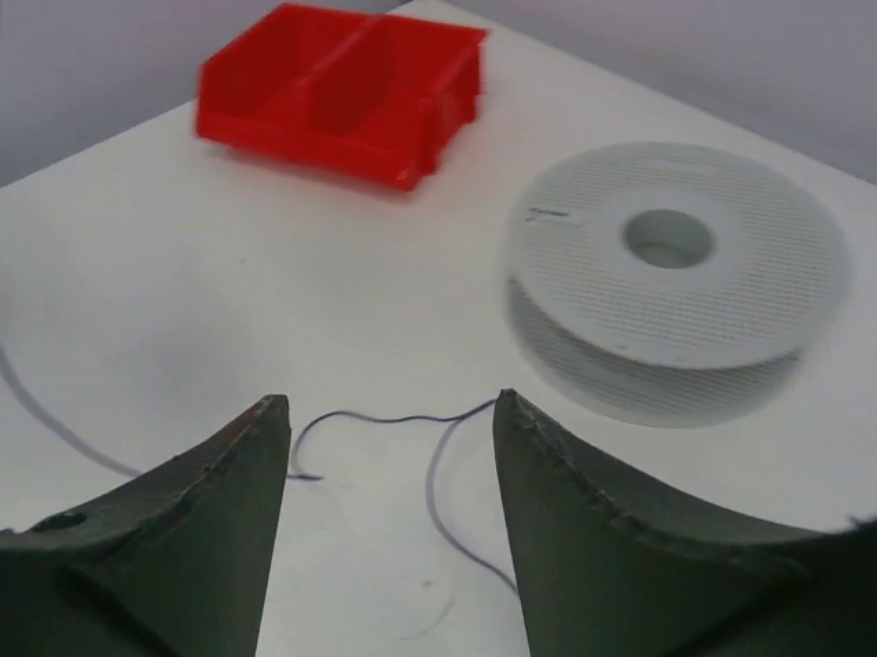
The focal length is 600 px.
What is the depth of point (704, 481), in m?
0.336
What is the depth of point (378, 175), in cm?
49.9
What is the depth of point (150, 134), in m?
0.652
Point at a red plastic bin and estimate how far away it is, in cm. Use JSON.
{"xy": [341, 90], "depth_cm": 55.3}
